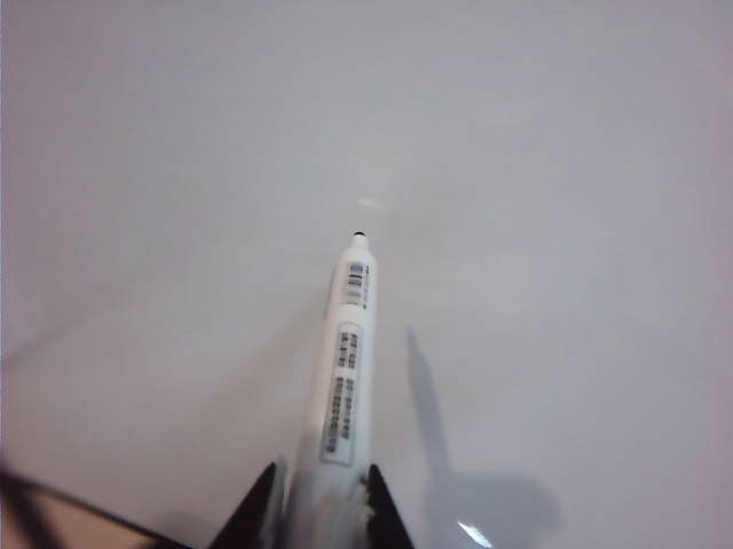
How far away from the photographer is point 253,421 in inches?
18.09

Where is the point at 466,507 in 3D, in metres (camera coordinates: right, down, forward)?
(0.068, 0.171, 0.382)

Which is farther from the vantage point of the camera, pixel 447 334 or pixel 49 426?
pixel 49 426

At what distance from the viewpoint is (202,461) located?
51.9cm

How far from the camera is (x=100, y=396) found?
55.0cm

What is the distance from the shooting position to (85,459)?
62.2 centimetres

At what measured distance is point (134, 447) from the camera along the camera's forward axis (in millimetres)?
564

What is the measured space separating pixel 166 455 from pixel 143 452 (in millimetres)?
35

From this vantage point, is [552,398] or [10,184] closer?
[552,398]

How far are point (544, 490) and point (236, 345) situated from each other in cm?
26.3

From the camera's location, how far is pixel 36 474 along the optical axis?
27.23 inches

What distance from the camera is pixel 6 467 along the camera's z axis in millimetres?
721

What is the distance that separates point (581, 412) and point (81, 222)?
43.9 cm

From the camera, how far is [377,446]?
399 mm

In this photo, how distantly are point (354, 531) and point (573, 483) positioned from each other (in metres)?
0.294

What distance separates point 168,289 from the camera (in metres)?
0.458

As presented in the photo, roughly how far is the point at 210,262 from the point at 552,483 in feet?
1.009

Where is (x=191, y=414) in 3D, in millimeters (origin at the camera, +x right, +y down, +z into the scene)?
(-171, 134, 494)

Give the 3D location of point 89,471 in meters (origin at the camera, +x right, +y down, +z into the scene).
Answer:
(-0.341, 0.240, 0.630)

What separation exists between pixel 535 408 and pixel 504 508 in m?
0.081
